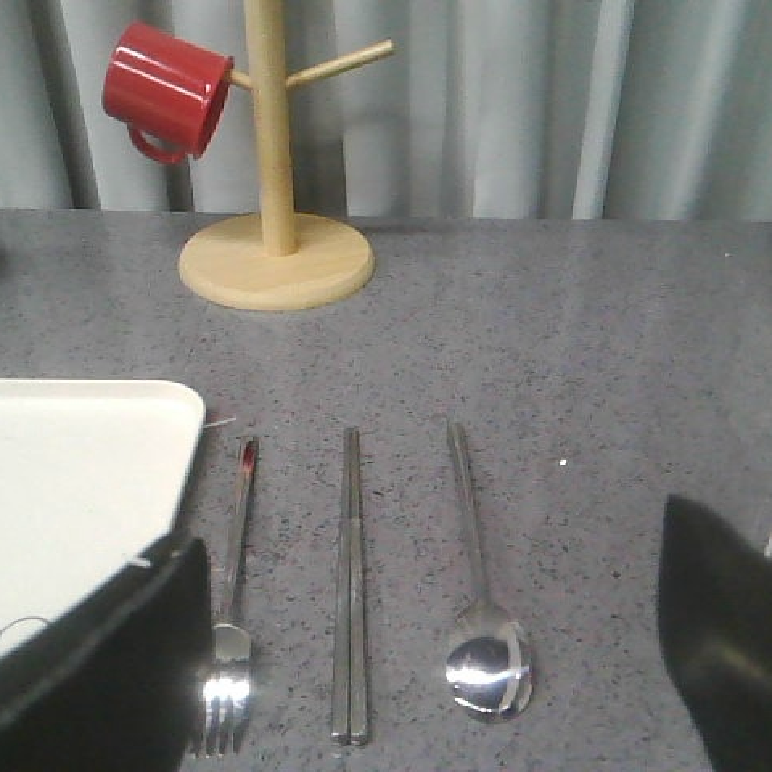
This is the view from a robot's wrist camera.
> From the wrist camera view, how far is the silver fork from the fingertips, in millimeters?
I'd put it at 233mm.
